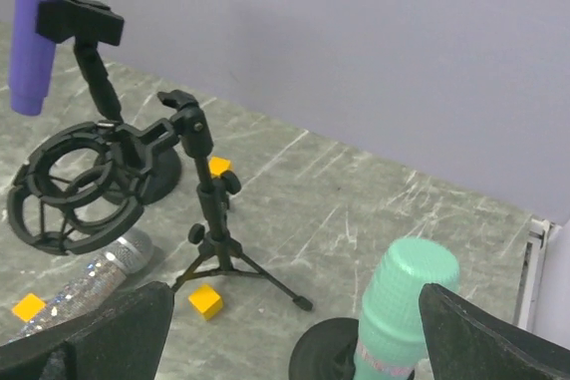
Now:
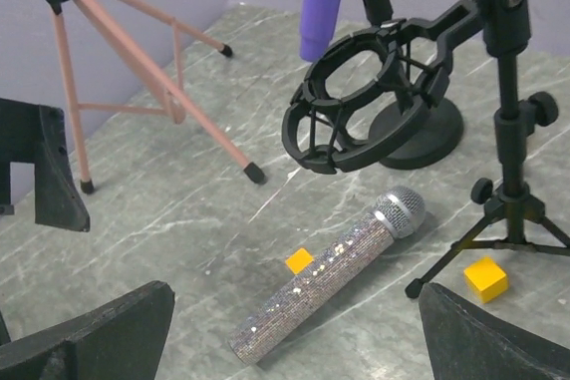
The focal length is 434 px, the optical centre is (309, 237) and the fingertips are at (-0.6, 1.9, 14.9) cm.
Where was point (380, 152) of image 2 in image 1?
[107, 238]
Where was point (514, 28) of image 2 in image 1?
[202, 143]
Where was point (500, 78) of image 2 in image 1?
[198, 168]
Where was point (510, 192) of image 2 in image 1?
[216, 238]
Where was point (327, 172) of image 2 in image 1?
[59, 253]
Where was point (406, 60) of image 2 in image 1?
[121, 168]
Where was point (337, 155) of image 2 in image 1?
[68, 243]
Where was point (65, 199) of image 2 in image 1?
out of view
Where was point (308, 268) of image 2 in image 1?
[40, 314]
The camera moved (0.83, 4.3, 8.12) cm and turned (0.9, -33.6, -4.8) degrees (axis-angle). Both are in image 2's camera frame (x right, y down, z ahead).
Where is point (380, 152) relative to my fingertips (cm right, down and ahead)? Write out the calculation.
Match in image 1: (107, 238)
Lens distortion: small
Without the rotation = (107, 238) rotated by (-0.9, 33.6, 4.8) degrees = (375, 240)
Shift in y = 240 - 152 = 88 px
Pixels from centre = 240 - 237 = 3 px
Depth = (focal length * move down - pixels from centre * move ahead) / shift = (434 * 4.3 - 3 * 8.12) / 88 = (1866.2 - 24.36) / 88 = 1841.84 / 88 = 20.9 cm
Right of the camera = (x - centre x) * depth / focal length = (380 - 309) * 20.9 / 434 = 3.4 cm
Down from the camera = (y - centre y) * depth / focal length = (152 - 237) * 20.9 / 434 = -4.1 cm
From the fingertips = (right, down, depth) - fingertips = (3.4, -4.1, 20.9) - (-0.6, 1.9, 14.9) = (4.0, -6.0, 6.0) cm
If I closed now, would that point be between the fingertips? no
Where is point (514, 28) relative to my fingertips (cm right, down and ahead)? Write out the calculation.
Match in image 1: (202, 143)
Lens distortion: small
Without the rotation = (202, 143) rotated by (-0.9, 33.6, 4.8) degrees = (473, 149)
Shift in y = 149 - 28 = 121 px
Pixels from centre = 149 - 237 = -88 px
Depth = (focal length * move down - pixels from centre * move ahead) / shift = (434 * 4.3 - (-88) * 8.12) / 121 = (1866.2 - (-714.56)) / 121 = 2580.76 / 121 = 21.3 cm
Right of the camera ~ 10.2 cm
Down from the camera ~ -10.4 cm
From the fingertips = (right, down, depth) - fingertips = (10.2, -10.4, 21.3) - (-0.6, 1.9, 14.9) = (10.8, -12.3, 6.4) cm
If I closed now, would that point be between the fingertips? no
